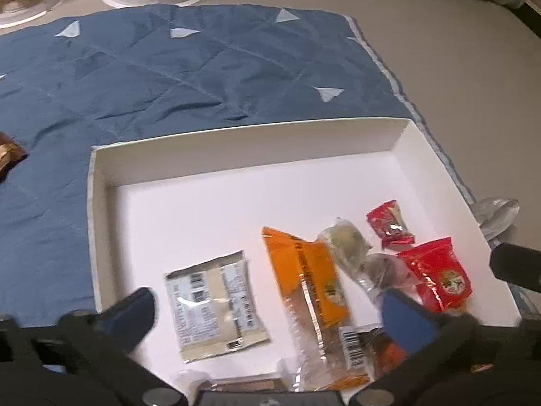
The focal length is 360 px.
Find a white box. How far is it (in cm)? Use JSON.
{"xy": [250, 150], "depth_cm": 33.5}
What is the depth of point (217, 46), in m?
0.448
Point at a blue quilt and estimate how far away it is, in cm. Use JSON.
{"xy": [197, 67], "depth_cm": 41.8}
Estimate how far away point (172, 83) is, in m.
0.395
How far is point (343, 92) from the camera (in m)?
0.455
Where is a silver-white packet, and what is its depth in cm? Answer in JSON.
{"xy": [214, 305], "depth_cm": 26.4}
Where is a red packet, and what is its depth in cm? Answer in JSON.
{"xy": [439, 281], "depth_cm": 29.0}
